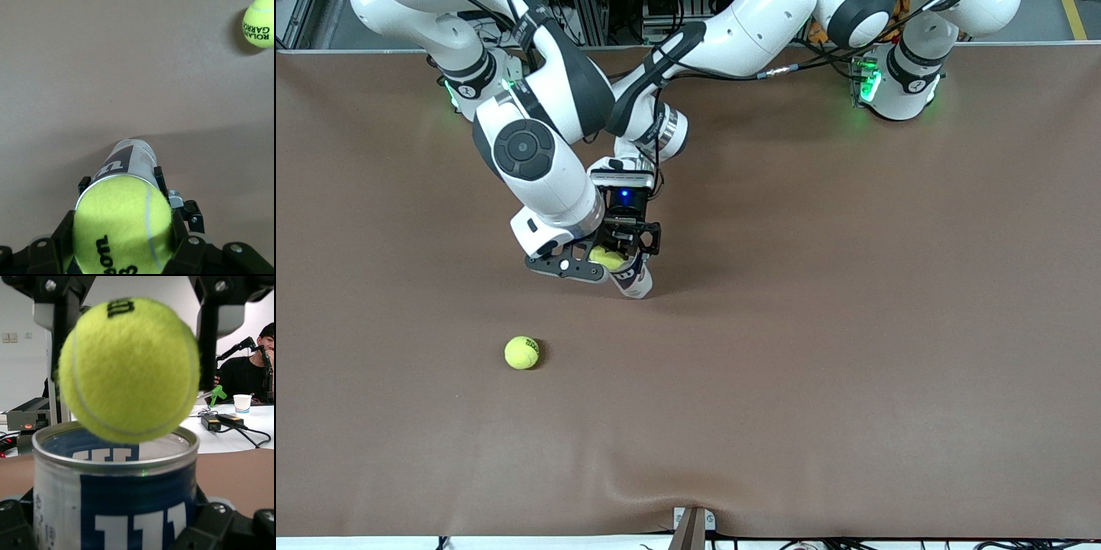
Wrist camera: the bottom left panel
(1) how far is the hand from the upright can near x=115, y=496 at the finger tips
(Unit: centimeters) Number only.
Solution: 8.2
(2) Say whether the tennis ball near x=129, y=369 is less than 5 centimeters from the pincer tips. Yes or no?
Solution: No
